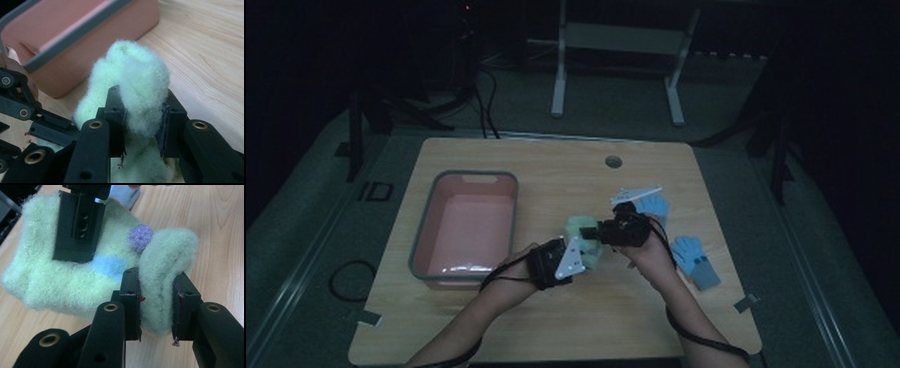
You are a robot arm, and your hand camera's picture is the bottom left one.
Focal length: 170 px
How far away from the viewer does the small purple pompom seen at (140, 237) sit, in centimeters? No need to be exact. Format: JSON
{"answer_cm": 9}
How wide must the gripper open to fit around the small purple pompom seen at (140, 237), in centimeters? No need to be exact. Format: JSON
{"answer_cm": 1}
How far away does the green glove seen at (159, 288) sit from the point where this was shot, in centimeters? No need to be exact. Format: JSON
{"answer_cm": 8}
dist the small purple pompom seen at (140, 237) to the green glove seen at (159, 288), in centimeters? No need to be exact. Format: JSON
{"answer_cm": 3}
